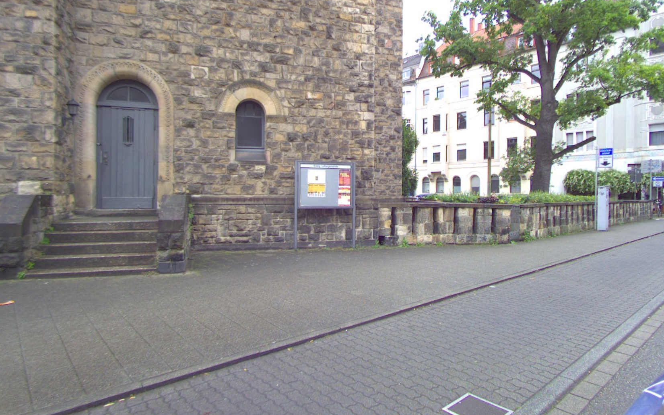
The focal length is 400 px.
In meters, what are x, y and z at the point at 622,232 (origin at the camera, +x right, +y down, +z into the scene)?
(10.33, 0.86, 14.13)

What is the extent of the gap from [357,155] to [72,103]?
19.8ft

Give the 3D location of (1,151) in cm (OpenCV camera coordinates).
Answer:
(-571, -93, 692)

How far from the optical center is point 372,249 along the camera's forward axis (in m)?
9.50

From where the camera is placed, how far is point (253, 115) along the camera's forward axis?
426 inches

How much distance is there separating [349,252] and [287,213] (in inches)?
66.6

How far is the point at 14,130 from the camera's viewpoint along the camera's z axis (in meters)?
6.96

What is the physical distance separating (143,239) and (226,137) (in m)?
2.89

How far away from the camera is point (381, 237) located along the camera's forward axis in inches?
410

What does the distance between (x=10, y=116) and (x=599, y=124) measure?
42137 mm

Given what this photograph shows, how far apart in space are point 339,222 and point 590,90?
19.7 meters

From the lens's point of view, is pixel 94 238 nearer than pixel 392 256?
Yes

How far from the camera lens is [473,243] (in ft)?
35.2

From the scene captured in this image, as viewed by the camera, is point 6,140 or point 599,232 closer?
point 6,140

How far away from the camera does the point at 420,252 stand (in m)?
9.14

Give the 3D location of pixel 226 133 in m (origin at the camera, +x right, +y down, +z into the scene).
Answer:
(-2.36, -1.59, 8.94)

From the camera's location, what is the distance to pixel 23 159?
7003mm

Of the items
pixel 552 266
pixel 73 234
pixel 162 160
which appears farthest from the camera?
pixel 162 160

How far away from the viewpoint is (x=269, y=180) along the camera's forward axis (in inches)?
365

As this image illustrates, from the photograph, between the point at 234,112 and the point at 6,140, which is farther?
the point at 234,112

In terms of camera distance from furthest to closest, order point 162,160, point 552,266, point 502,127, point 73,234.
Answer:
point 502,127
point 162,160
point 552,266
point 73,234

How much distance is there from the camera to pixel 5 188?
6.93 m

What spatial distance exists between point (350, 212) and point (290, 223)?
151 centimetres
